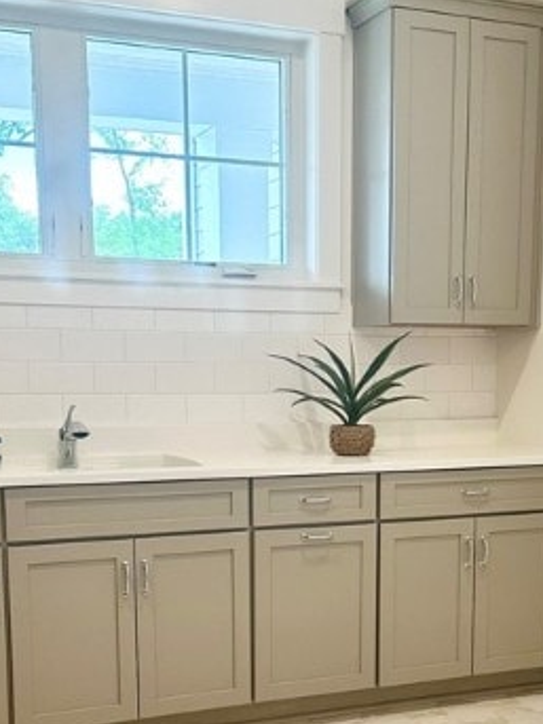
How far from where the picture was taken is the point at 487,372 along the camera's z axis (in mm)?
4458

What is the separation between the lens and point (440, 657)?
3.72 metres

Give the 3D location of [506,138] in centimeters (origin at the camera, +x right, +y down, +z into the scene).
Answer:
(87, -82, 415)

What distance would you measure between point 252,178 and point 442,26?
2.82ft

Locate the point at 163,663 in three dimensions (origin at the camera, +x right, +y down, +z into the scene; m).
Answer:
(-0.34, 0.95, 3.37)

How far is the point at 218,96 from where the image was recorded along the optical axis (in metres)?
4.18

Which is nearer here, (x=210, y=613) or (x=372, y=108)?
(x=210, y=613)

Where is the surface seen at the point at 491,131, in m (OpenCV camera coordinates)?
(0.81, -0.83, 4.13)

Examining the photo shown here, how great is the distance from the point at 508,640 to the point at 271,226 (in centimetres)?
178

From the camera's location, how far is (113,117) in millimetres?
4027

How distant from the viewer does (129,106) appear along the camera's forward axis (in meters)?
4.05

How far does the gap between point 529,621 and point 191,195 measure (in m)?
1.98

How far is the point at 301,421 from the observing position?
4.14 m

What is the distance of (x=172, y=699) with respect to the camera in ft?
11.1

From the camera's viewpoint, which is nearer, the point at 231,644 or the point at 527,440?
the point at 231,644

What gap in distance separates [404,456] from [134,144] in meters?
1.46

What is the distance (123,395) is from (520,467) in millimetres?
1428

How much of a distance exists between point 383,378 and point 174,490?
1154 mm

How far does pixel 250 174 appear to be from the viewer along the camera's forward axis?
421cm

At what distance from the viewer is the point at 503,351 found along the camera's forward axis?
4439 millimetres

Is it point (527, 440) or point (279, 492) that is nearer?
point (279, 492)
